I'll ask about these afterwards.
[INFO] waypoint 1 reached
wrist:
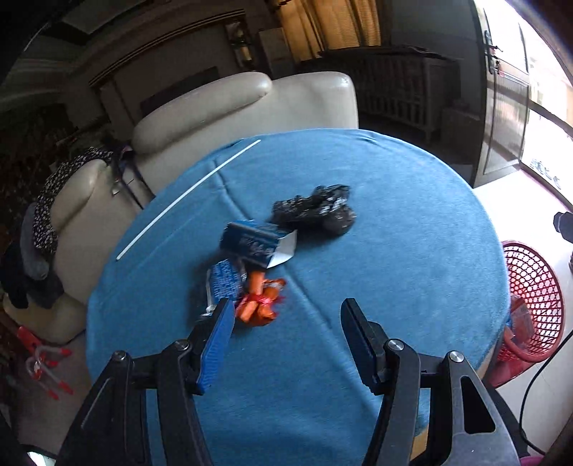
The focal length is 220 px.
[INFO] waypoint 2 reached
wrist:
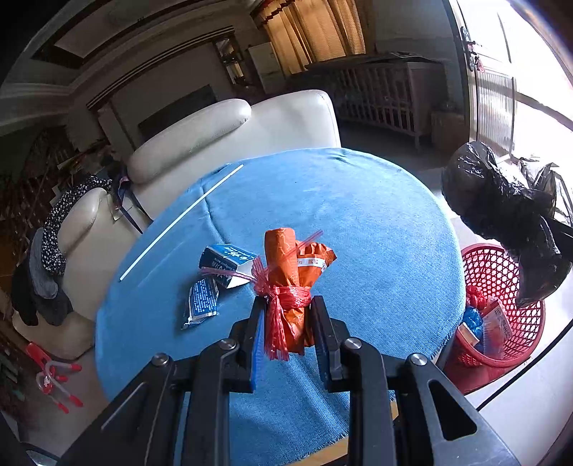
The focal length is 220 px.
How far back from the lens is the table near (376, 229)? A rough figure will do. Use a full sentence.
Judging by eye, the table near (376, 229) is 35 centimeters from the camera.
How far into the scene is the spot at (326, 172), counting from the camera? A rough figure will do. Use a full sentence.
From the viewpoint of this photo, the spot at (326, 172) is 54 centimeters away.
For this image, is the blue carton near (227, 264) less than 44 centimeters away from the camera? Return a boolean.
true
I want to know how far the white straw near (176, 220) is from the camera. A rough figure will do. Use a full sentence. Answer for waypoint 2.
The distance between the lens and the white straw near (176, 220) is 62 centimeters.
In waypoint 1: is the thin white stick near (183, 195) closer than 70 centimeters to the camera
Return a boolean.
true
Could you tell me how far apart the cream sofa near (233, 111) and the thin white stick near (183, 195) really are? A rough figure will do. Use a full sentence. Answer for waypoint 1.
A straight line from the cream sofa near (233, 111) to the thin white stick near (183, 195) would be 35 centimeters long.
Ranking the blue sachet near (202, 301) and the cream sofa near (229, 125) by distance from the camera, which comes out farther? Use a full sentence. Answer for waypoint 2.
As for the blue sachet near (202, 301) and the cream sofa near (229, 125), the farther away is the cream sofa.
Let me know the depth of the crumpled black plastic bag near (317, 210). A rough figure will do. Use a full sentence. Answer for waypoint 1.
The crumpled black plastic bag near (317, 210) lies at roughly 29 centimeters from the camera.
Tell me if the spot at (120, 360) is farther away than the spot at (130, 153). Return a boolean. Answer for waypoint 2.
false
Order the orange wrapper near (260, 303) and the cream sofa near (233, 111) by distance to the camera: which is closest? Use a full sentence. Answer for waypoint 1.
When the orange wrapper near (260, 303) and the cream sofa near (233, 111) are compared by distance to the camera, the closer is the orange wrapper.
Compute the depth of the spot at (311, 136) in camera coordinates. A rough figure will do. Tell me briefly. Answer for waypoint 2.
The scene depth at the spot at (311, 136) is 83 centimeters.
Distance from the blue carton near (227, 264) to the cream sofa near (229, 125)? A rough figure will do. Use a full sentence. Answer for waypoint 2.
distance from the cream sofa near (229, 125) to the blue carton near (227, 264) is roughly 60 centimeters
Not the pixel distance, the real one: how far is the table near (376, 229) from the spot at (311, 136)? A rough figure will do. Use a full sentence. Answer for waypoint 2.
The Euclidean distance from the table near (376, 229) to the spot at (311, 136) measures 64 centimeters.
